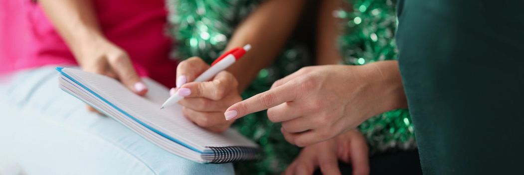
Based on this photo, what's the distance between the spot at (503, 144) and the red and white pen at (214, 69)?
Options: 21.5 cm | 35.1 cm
35.1 cm

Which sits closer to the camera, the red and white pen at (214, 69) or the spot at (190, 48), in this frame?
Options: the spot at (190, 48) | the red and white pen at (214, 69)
the red and white pen at (214, 69)

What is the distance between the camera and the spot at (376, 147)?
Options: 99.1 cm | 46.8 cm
99.1 cm

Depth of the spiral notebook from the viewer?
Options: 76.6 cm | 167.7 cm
76.6 cm

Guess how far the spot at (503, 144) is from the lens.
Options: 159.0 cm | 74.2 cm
74.2 cm

